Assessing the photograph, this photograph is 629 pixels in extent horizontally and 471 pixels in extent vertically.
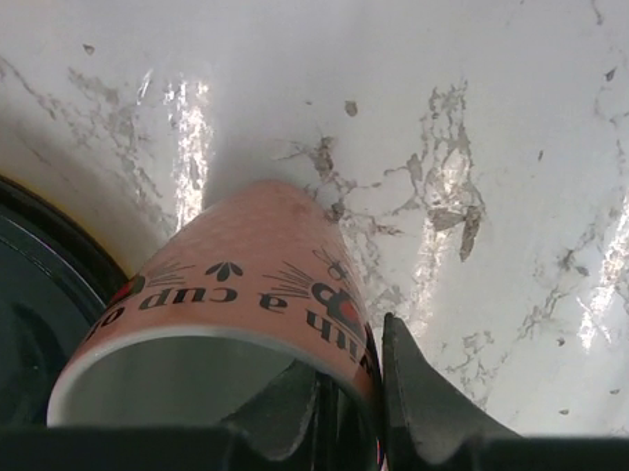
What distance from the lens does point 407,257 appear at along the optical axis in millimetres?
194

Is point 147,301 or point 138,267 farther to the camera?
point 138,267

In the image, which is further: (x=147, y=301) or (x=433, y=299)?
(x=433, y=299)

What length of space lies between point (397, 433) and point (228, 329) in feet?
0.120

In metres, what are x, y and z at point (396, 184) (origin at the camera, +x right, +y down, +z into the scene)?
(0.028, -0.017, 0.183)

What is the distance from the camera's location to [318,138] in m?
0.178

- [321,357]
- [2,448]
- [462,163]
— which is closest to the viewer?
[2,448]

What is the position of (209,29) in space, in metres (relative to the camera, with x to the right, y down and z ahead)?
(-0.031, -0.061, 0.166)

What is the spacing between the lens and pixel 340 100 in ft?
0.568

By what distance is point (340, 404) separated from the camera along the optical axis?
0.388 feet

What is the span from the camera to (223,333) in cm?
9.6

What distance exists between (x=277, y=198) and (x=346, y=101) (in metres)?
0.039

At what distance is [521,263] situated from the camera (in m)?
0.194

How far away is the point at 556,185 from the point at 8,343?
7.47 inches

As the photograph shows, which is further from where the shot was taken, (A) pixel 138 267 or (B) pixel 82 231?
(A) pixel 138 267

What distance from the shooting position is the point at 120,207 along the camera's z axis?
0.188m

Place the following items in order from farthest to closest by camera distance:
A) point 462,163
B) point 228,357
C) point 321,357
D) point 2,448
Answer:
1. point 462,163
2. point 228,357
3. point 321,357
4. point 2,448

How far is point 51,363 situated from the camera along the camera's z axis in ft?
0.608

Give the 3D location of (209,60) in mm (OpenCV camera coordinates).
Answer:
(-31, -53, 169)

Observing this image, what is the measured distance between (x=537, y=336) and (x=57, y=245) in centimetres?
17.3

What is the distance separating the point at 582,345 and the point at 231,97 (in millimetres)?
164

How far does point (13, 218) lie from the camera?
0.529 ft

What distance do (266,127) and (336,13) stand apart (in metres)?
0.041
